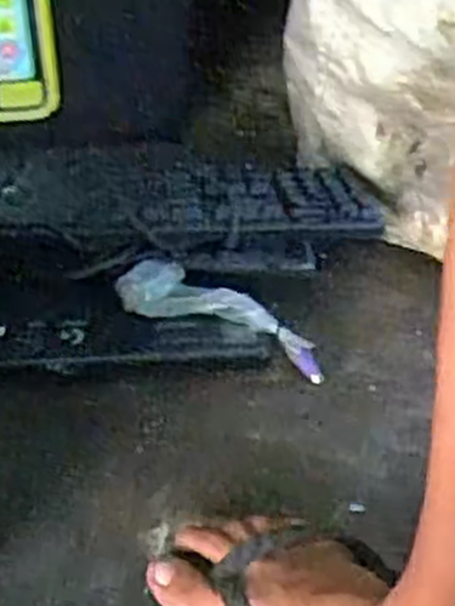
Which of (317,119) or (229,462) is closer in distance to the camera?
(229,462)

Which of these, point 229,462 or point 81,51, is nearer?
point 229,462

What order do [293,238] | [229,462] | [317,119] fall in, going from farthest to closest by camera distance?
[317,119]
[293,238]
[229,462]

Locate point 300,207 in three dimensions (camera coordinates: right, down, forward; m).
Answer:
(0.060, -0.077, 0.813)

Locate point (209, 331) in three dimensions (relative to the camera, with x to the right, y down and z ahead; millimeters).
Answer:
(-14, 23, 764)

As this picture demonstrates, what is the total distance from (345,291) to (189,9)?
296mm

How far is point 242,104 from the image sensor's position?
3.163 ft

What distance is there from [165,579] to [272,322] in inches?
9.25

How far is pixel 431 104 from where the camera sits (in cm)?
77.3

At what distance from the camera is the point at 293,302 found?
31.08 inches

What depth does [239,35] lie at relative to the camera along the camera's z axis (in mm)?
921

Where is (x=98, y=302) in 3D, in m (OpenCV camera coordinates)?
(-0.099, 0.000, 0.764)

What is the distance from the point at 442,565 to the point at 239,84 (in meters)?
0.58

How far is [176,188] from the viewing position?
2.628ft

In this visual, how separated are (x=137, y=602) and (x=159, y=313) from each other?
0.23 metres

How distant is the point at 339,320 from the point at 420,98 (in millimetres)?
185

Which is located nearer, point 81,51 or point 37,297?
point 37,297

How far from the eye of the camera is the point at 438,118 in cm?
78.0

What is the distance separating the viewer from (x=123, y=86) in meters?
0.95

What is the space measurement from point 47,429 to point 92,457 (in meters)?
0.04

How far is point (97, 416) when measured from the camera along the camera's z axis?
28.61 inches

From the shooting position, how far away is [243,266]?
79.0 cm

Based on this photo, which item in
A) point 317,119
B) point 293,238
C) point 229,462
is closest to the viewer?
point 229,462
